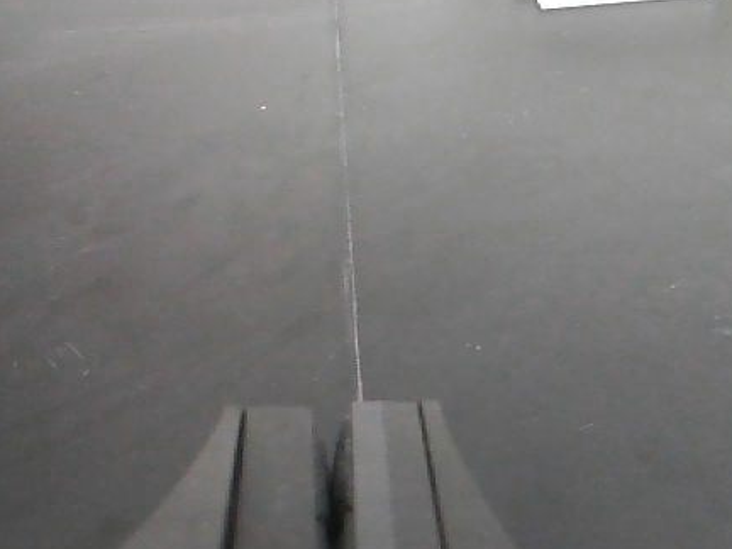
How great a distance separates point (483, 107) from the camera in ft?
1.62

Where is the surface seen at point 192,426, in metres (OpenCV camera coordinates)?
(-0.063, 0.055, 0.302)

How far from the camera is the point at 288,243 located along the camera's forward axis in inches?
15.42

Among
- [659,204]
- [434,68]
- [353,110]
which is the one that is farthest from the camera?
[434,68]

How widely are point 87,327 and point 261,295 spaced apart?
7.4cm

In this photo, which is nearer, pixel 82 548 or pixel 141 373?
pixel 82 548

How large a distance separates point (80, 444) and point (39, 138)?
258 mm

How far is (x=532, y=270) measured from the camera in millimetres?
368

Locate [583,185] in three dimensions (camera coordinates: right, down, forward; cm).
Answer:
(10.8, -4.4, 42.0)

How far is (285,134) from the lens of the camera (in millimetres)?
480

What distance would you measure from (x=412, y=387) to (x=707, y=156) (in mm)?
225

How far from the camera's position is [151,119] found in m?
0.51

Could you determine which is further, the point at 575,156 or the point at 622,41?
the point at 622,41

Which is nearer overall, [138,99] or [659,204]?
[659,204]

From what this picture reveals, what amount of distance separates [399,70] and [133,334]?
0.919 ft

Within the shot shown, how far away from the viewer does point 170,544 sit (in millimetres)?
83

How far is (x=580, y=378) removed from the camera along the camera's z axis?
315 millimetres

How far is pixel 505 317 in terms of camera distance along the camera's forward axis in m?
0.34

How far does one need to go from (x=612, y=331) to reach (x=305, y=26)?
379 millimetres

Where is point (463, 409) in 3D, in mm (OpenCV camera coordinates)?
(35, 49, 305)

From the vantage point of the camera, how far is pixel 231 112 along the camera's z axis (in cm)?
50.6

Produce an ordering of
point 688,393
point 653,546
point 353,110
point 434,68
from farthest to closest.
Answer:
point 434,68, point 353,110, point 688,393, point 653,546

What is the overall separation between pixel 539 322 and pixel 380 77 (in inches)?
9.95
